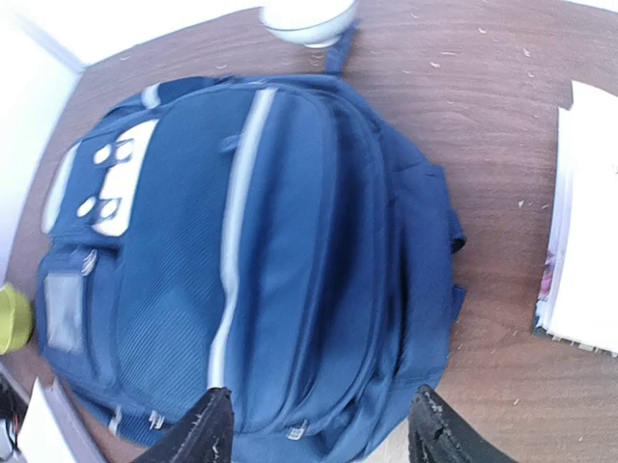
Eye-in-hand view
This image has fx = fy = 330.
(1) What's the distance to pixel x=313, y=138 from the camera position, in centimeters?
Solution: Approximately 19.3 cm.
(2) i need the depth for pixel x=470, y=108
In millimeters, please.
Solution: Approximately 277 mm.
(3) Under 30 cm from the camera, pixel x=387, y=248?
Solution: Yep.
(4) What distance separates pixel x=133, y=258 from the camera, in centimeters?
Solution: Approximately 21.1 cm.
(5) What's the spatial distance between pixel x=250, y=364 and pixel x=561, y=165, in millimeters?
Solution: Approximately 294 mm.
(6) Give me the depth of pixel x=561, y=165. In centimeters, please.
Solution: Approximately 23.1 cm.
